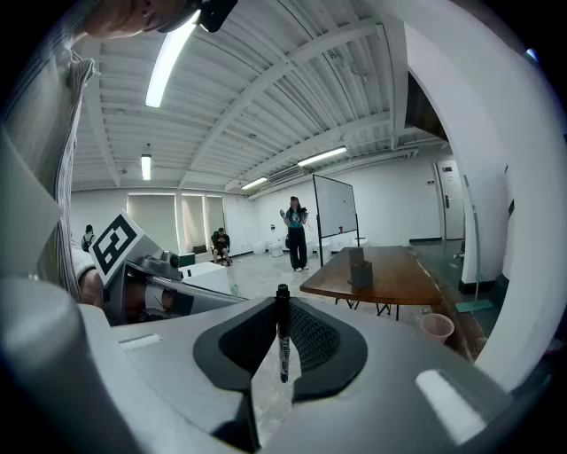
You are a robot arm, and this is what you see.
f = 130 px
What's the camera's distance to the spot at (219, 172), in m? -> The depth is 3.578 meters.
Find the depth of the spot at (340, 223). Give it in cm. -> That's 207.7 centimeters.
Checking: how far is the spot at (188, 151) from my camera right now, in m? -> I'd say 2.308 meters.
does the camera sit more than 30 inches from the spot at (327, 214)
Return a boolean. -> true
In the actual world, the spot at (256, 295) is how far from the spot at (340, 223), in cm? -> They're about 178.9 centimeters apart.
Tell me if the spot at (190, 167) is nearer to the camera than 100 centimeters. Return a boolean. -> false
